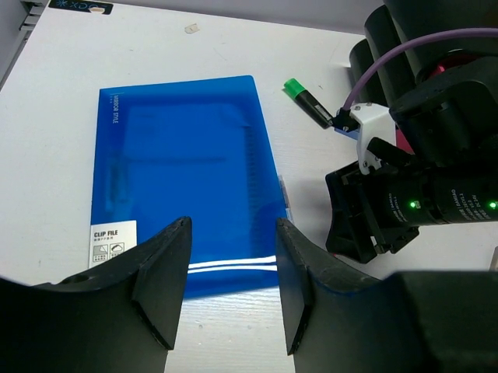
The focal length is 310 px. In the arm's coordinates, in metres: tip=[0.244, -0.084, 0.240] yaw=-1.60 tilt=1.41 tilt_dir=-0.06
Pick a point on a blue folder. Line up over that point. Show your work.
Blue folder: at (182, 149)
Spot straight below the gripper: (207, 305)
Offset right in the image ≈ -0.048 m
Offset up in the image ≈ 0.200 m
Image right, in the arm's axes = (cos(yaw), sin(yaw)) = (cos(-1.60), sin(-1.60)) = (-0.029, -1.000)
Image up, in the arm's axes = (-sin(yaw), cos(yaw)) = (1.000, -0.029)
Move = offset right × image right + offset up × image up = -0.048 × (-0.029, -1.000) + 0.200 × (1.000, -0.029) = (0.201, 0.042) m
Target = tip + move = (0.244, -0.084) + (0.201, 0.042) = (0.445, -0.042) m
Length of the move = √(0.201² + 0.042²) = 0.205 m
Lined up already (within 0.02 m)? 0.205 ≥ 0.02, so no
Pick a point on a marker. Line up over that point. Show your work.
Marker: at (294, 89)
Spot straight below the gripper: (207, 305)
Offset right in the image ≈ 0.122 m
Offset up in the image ≈ 0.339 m
Image right, in the arm's axes = (cos(yaw), sin(yaw)) = (cos(-1.60), sin(-1.60)) = (-0.029, -1.000)
Image up, in the arm's axes = (-sin(yaw), cos(yaw)) = (1.000, -0.029)
Move = offset right × image right + offset up × image up = 0.122 × (-0.029, -1.000) + 0.339 × (1.000, -0.029) = (0.335, -0.132) m
Target = tip + move = (0.244, -0.084) + (0.335, -0.132) = (0.579, -0.216) m
Length of the move = √(0.335² + (-0.132)²) = 0.360 m
Lined up already (within 0.02 m)? 0.360 ≥ 0.02, so no
